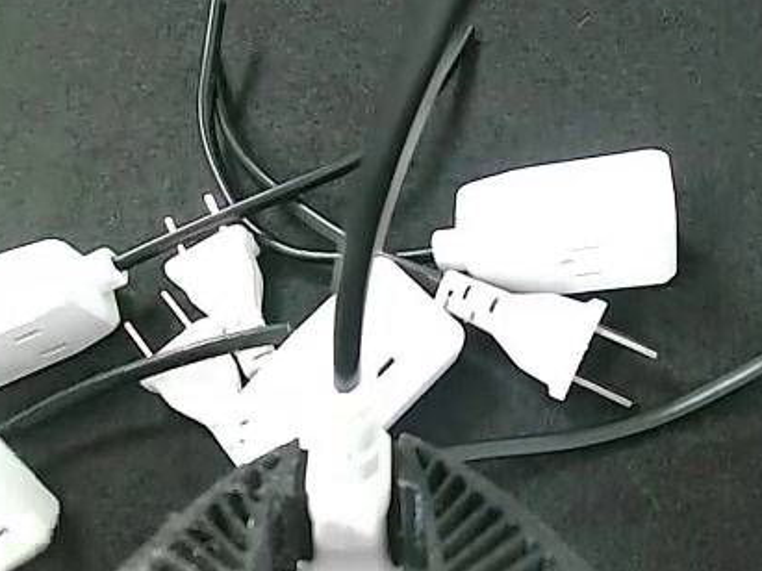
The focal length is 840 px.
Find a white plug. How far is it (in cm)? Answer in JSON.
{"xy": [588, 225], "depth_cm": 18.5}
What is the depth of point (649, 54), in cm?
22.7
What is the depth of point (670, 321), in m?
0.20
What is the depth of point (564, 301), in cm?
18.6
